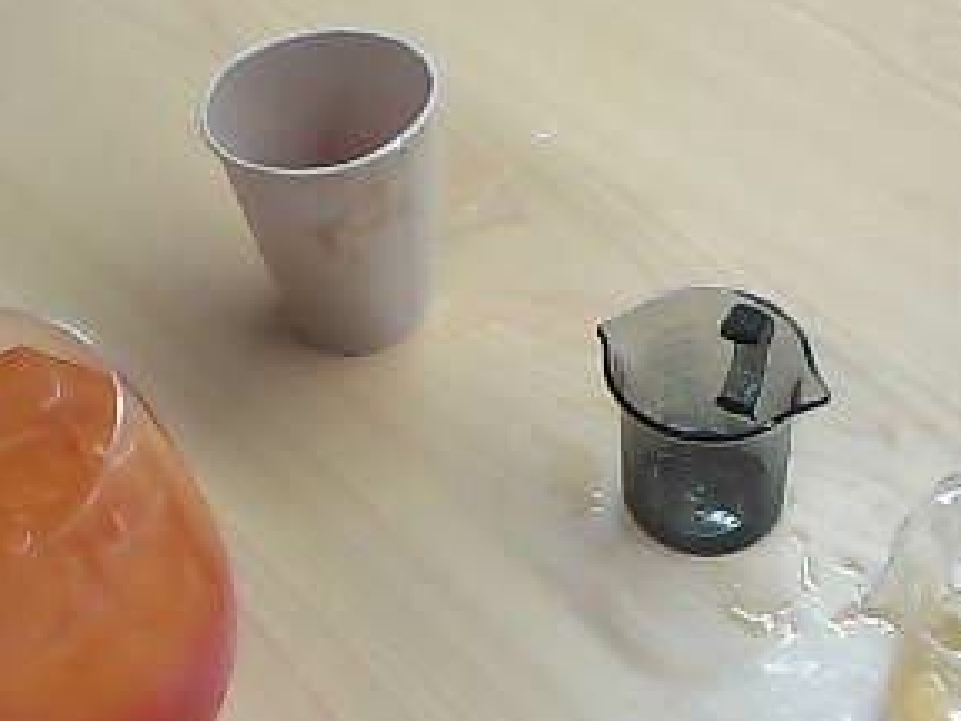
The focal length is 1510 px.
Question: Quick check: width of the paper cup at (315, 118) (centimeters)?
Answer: 6.4 centimeters

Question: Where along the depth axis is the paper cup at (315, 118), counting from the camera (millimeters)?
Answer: 513 millimeters

